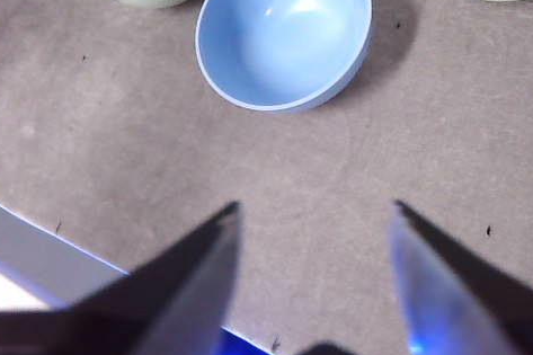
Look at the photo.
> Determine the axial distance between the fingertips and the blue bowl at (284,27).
12.0 inches
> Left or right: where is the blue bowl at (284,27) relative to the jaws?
left
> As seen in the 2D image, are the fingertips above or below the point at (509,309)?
above
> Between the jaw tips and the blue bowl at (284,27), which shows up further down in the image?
the jaw tips
